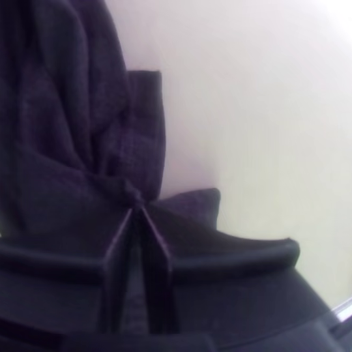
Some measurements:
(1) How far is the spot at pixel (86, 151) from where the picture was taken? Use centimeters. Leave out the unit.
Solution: 13.8
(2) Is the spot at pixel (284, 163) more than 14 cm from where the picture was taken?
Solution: Yes
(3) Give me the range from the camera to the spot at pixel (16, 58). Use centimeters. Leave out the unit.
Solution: 12.6
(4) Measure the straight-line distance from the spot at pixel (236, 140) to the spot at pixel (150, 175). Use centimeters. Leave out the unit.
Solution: 7.4
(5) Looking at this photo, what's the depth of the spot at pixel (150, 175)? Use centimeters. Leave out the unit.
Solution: 14.8
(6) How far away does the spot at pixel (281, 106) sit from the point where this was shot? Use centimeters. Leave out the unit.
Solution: 17.7
